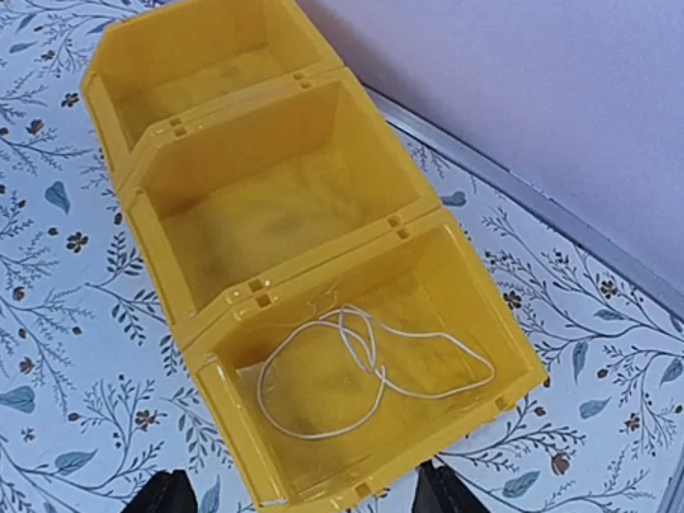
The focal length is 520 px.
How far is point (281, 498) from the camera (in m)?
0.259
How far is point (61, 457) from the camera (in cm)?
29.9
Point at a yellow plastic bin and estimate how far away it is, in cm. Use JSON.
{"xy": [420, 279], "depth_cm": 35.0}
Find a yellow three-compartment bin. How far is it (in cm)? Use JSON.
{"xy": [280, 207], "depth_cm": 37.8}
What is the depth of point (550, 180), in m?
0.397
